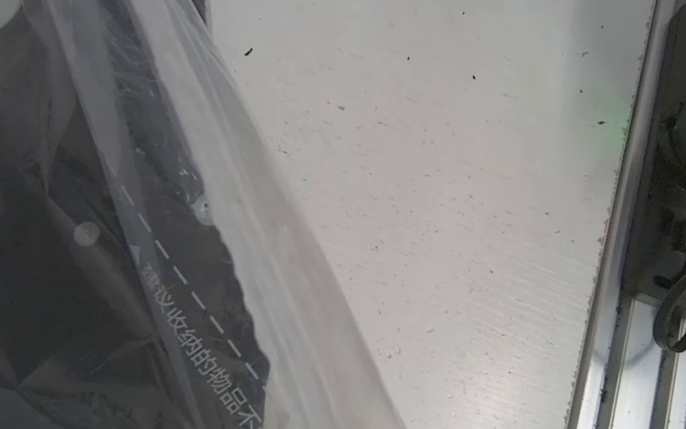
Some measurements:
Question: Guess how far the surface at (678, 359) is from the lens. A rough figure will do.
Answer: 273 millimetres

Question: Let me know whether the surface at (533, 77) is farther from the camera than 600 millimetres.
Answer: no

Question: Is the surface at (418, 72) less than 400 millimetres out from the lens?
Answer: yes

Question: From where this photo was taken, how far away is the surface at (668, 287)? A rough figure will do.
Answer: 276 millimetres

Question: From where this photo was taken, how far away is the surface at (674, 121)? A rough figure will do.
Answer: 301 millimetres

